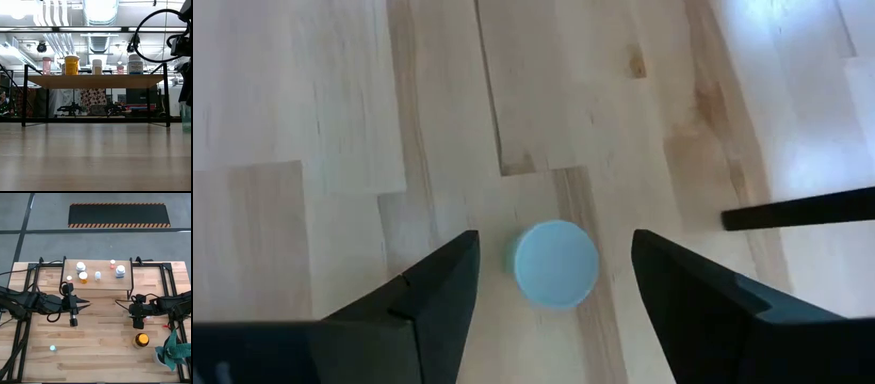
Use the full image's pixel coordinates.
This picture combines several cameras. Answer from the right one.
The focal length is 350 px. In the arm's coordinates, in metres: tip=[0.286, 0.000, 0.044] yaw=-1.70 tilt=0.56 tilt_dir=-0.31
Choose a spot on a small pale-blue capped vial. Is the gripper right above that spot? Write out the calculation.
Small pale-blue capped vial: pixel (555, 262)
Spot straight below the gripper: (565, 251)
Offset right in the image ≈ -0.004 m
Offset up in the image ≈ -0.003 m
Image right, in the arm's axes = (cos(yaw), sin(yaw)) = (cos(-1.70), sin(-1.70)) = (-0.129, -0.992)
Image up, in the arm's axes = (-sin(yaw), cos(yaw)) = (0.992, -0.129)
Move = offset right · image right + offset up · image up = -0.004 · (-0.129, -0.992) + (-0.003) · (0.992, -0.129) = (-0.002, 0.004) m
Goal = tip + move = (0.286, 0.000) + (-0.002, 0.004) = (0.284, 0.004) m
Length of the move = √((-0.002)² + 0.004²) = 0.004 m
Lined up (within 0.02 m)? 0.004 < 0.02, so yes
